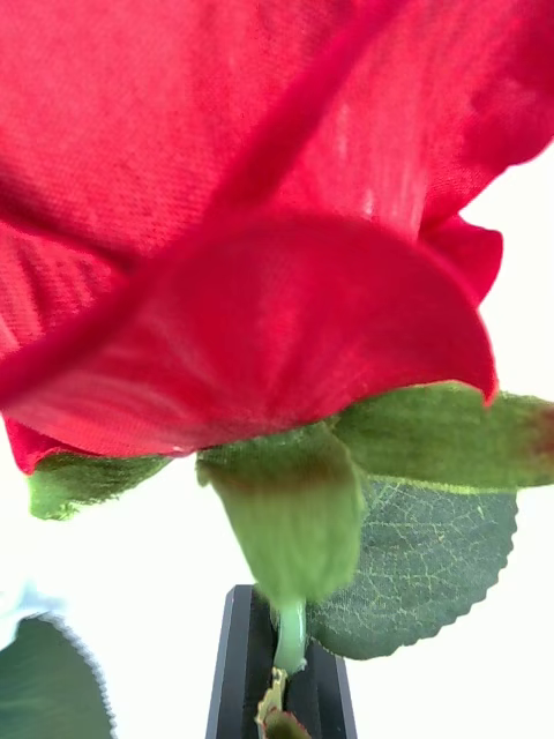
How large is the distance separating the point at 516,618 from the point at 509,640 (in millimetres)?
15

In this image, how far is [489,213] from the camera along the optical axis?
0.17 metres

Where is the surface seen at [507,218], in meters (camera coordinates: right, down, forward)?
(0.089, -0.057, 0.169)

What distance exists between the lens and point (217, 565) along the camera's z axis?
22.3 centimetres

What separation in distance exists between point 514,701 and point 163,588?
0.20 meters

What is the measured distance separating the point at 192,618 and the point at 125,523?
65mm

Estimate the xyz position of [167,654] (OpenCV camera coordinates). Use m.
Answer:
(-0.056, 0.153, 0.243)

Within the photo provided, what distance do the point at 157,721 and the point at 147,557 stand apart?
0.12 metres

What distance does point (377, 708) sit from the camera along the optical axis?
0.827 ft

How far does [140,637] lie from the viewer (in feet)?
0.79

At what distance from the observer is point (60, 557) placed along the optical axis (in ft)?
0.73

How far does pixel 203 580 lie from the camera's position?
22.6 centimetres

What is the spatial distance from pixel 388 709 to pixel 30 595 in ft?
0.67

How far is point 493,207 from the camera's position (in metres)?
0.17

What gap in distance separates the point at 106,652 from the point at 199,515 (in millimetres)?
106

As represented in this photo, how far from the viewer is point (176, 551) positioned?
0.727 feet

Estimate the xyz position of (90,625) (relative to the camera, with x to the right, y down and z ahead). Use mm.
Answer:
(-96, 135, 238)

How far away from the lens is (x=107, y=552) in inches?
8.77
